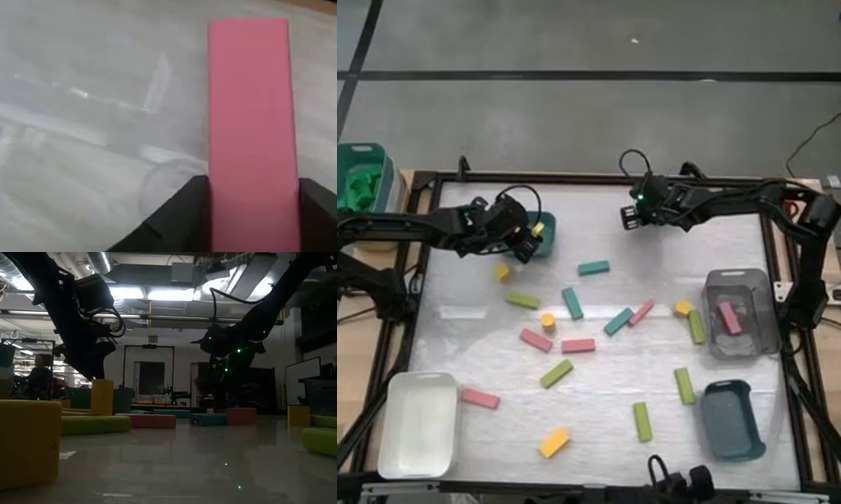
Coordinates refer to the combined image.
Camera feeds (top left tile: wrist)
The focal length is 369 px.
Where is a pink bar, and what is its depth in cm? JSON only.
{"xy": [248, 131], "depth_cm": 10.1}
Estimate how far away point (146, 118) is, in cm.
11.8
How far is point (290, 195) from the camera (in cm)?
9.7
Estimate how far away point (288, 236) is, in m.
0.094
